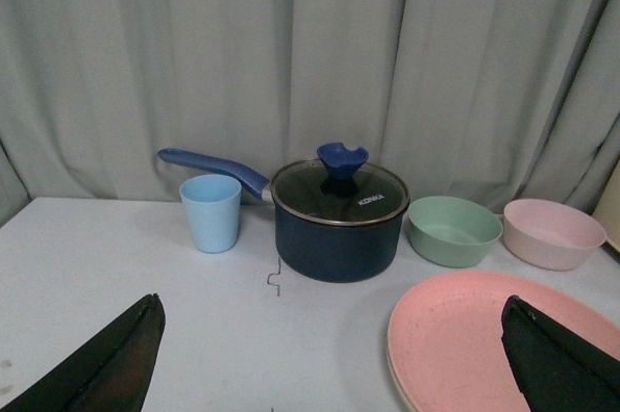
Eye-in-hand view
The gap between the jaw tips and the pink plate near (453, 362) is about thirty-four centimetres.
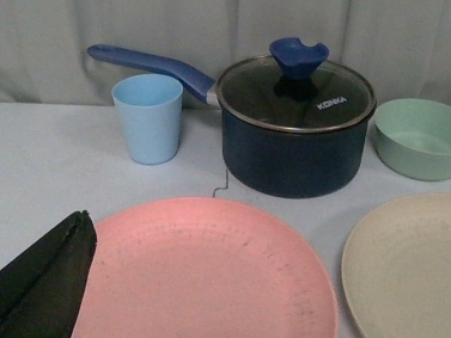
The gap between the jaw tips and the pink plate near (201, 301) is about thirty-two centimetres.
